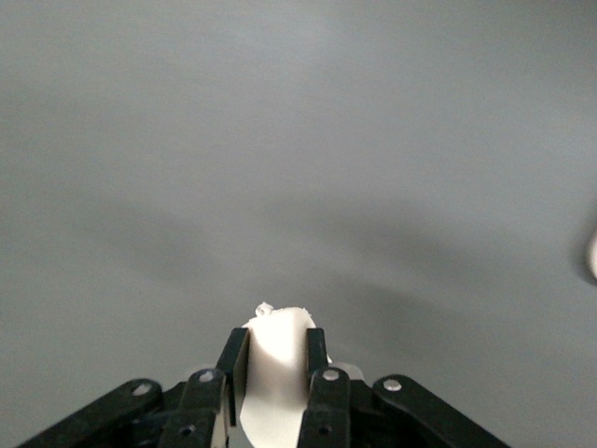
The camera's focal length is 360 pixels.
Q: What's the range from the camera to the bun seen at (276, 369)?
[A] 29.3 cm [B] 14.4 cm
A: B
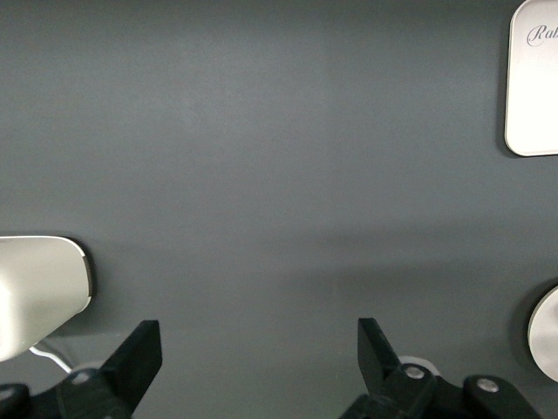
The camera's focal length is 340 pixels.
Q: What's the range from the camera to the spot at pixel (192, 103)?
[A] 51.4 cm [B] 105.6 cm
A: A
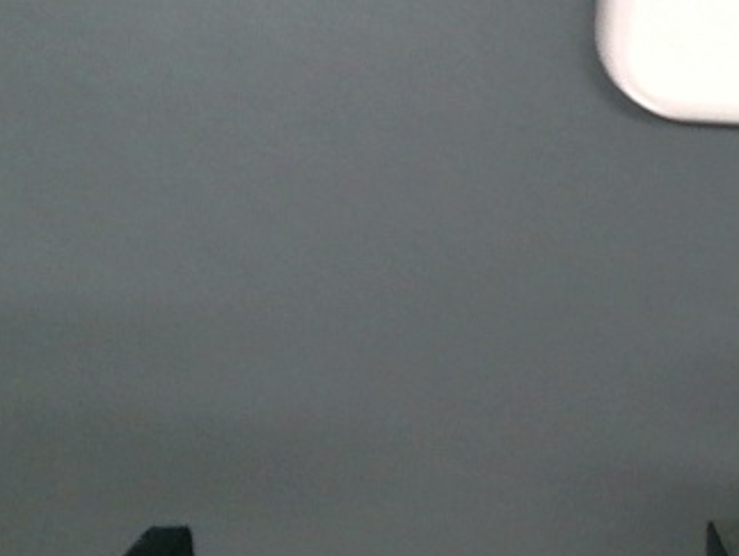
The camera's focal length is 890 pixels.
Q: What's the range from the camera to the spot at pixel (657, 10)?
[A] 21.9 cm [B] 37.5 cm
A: B
